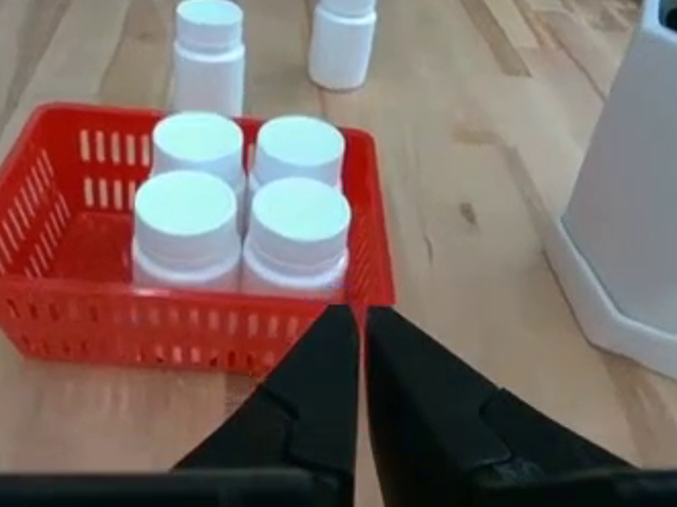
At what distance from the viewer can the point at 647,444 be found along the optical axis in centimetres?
27.5

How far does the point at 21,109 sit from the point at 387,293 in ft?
0.89

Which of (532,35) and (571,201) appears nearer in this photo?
(571,201)

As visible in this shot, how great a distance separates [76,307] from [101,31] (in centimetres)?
30.7

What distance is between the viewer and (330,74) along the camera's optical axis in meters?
0.44

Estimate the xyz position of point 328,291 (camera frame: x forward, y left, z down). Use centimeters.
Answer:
(24.2, 0.4, 1.3)

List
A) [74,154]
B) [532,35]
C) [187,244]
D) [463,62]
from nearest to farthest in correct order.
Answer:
[187,244], [74,154], [463,62], [532,35]

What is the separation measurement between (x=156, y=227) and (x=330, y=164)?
2.97 inches

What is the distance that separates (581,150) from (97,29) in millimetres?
345

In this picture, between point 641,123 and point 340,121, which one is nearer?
point 641,123

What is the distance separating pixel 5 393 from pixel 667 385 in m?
0.28

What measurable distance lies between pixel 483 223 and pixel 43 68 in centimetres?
29.4

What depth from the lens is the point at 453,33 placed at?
0.54 metres

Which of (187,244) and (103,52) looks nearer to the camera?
(187,244)

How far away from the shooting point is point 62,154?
298mm

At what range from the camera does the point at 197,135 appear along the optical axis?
260 mm

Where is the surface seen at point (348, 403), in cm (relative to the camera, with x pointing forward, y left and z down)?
(7.2, -0.1, 1.6)

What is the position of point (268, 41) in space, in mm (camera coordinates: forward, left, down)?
(488, 52, -157)

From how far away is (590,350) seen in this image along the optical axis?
0.31 meters

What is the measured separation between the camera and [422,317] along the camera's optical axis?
12.17 inches

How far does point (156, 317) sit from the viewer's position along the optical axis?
23.2cm

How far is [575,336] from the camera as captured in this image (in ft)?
1.03

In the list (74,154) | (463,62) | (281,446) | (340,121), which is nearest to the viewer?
(281,446)
